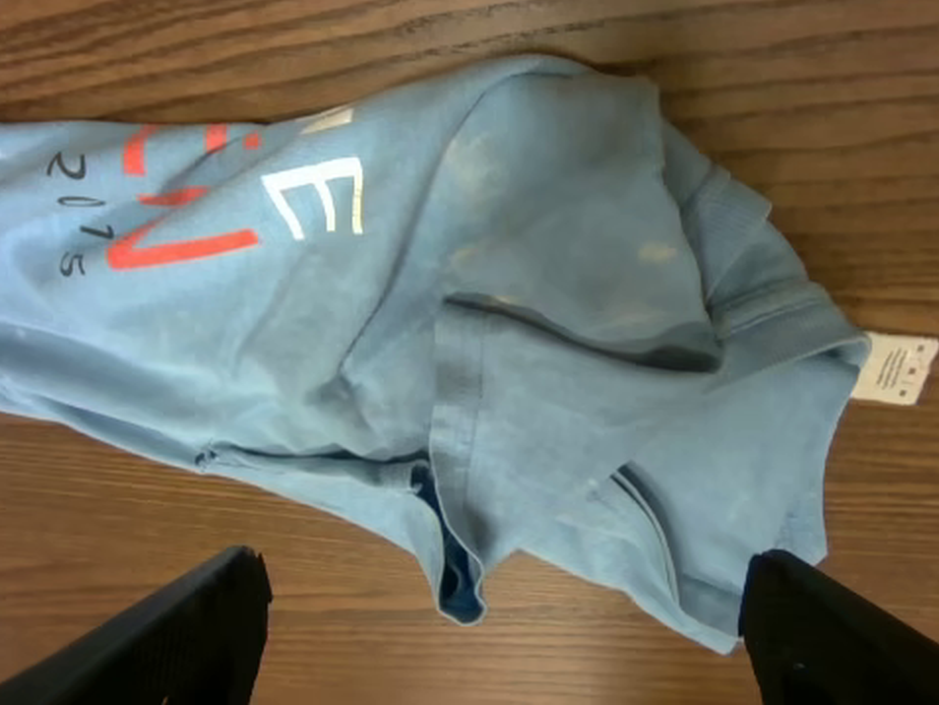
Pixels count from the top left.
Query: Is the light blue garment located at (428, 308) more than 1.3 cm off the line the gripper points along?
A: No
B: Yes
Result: B: Yes
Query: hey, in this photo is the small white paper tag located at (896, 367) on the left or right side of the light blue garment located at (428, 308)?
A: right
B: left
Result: A: right
